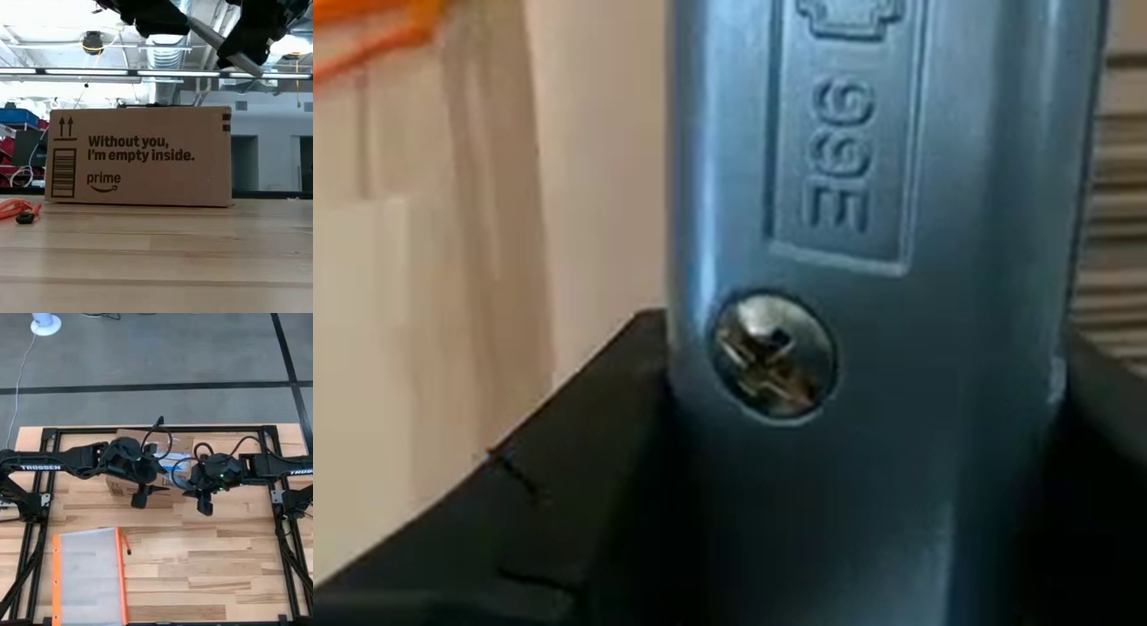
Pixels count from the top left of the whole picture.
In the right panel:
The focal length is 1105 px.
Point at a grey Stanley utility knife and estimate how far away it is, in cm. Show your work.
Pixel: (895, 1)
Endpoints: (668, 156), (1083, 177)
Apparent size = √((1083 − 668)² + (177 − 156)²) = 416 px
Physical size ≈ 2.9 cm
Depth = focal length × physical size ÷ apparent size = 1105 × 2.9 ÷ 416 = 7.7 cm
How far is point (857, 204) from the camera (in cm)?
7.5
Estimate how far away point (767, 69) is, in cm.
7.5
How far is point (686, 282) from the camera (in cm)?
8.1
